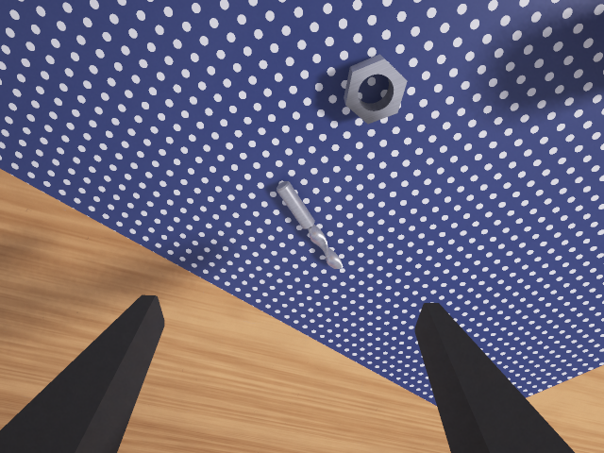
Say the depth of the nut located at (383, 104).
a. 0.167m b. 0.311m
a.
Say the depth of the spot at pixel (497, 143).
a. 0.186m b. 0.086m
a.
Say the depth of the spot at pixel (327, 111).
a. 0.082m b. 0.179m
b.
Say the depth of the spot at pixel (537, 191).
a. 0.119m b. 0.201m
b.
Say the depth of the spot at pixel (445, 181).
a. 0.200m b. 0.295m
a.
Say the depth of the spot at pixel (396, 73).
a. 0.155m b. 0.430m c. 0.258m d. 0.093m
a.
